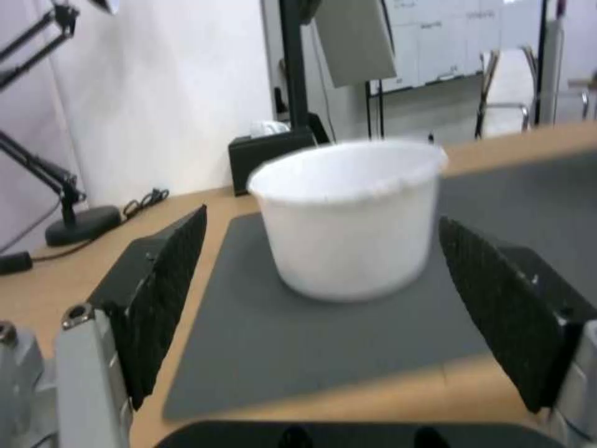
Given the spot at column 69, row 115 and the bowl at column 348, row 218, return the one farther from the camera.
the spot at column 69, row 115
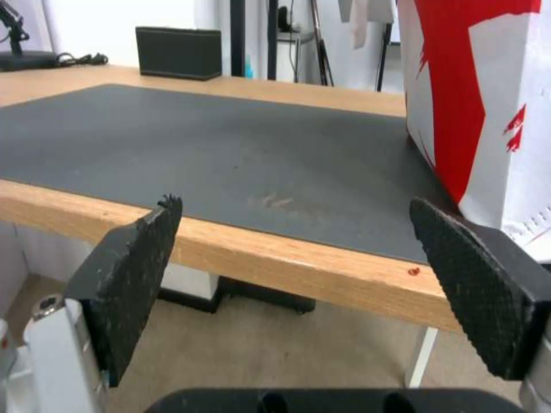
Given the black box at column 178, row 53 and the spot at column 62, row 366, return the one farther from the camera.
the black box at column 178, row 53
